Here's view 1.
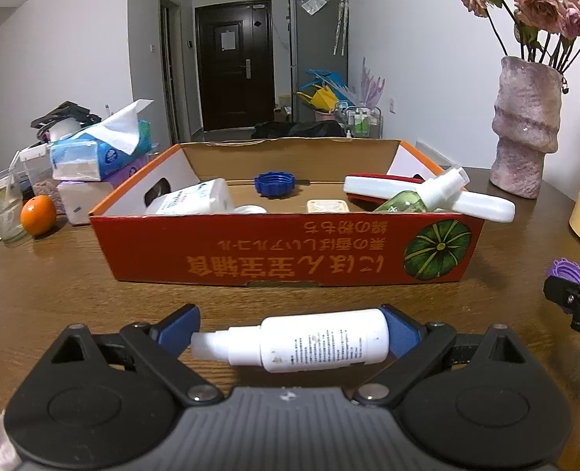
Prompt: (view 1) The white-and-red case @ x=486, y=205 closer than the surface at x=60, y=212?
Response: Yes

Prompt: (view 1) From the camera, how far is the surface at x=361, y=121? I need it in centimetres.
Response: 168.0 cm from the camera.

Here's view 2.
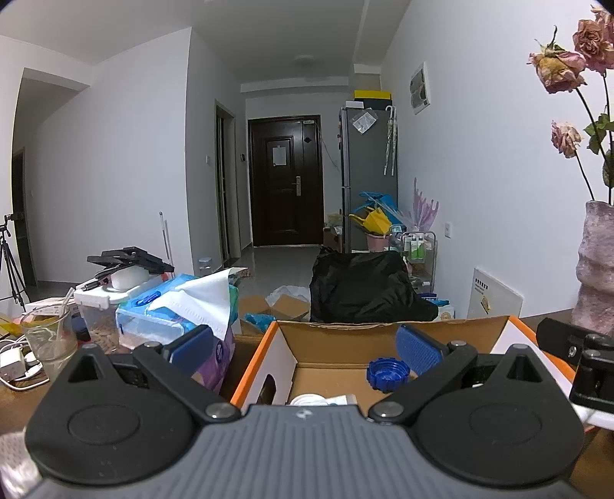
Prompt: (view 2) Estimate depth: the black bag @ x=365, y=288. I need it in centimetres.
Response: 137.1 cm or so.

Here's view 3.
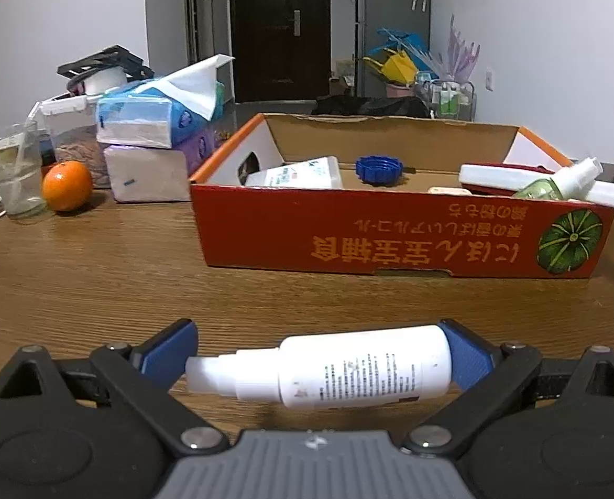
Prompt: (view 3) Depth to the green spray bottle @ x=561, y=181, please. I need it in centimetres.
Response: About 23.5 cm from the camera.

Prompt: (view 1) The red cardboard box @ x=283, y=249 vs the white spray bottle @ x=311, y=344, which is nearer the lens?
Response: It looks like the white spray bottle is nearer.

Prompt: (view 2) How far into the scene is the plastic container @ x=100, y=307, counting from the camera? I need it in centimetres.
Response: Depth: 28.9 cm.

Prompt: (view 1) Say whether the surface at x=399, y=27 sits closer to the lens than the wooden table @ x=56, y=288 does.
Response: No

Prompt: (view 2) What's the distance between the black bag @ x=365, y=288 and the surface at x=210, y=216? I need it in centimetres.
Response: About 216.6 cm.

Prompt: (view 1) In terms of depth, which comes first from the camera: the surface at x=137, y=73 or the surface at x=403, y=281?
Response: That's the surface at x=403, y=281.

